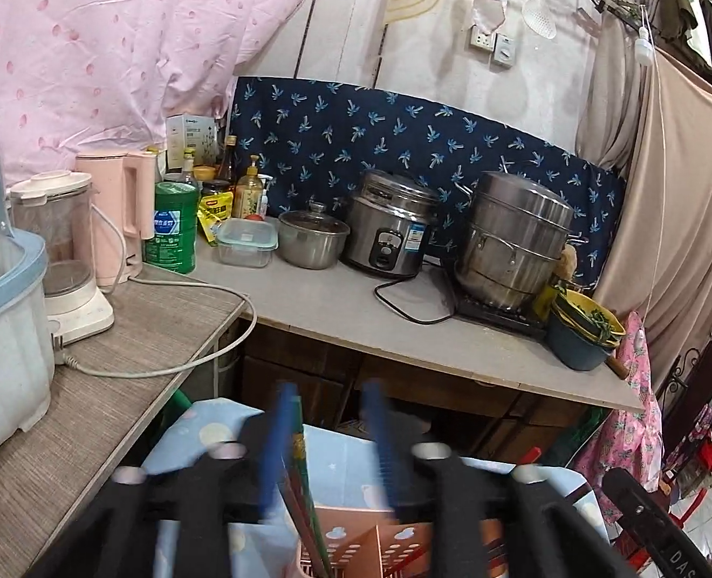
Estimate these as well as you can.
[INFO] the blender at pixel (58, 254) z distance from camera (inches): 13.1
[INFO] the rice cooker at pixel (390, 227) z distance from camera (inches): 32.4
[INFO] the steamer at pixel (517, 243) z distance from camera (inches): 28.3
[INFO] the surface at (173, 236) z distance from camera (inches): 23.1
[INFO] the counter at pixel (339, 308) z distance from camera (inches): 27.3
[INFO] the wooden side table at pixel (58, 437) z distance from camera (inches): 8.5
